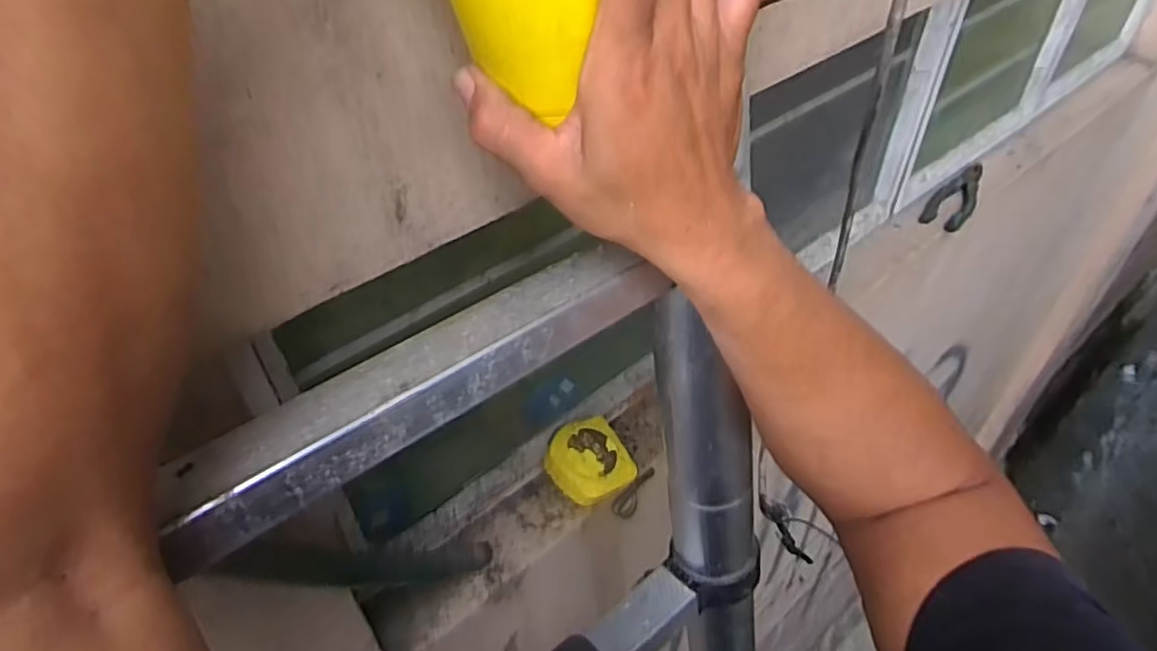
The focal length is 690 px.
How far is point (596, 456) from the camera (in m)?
0.676
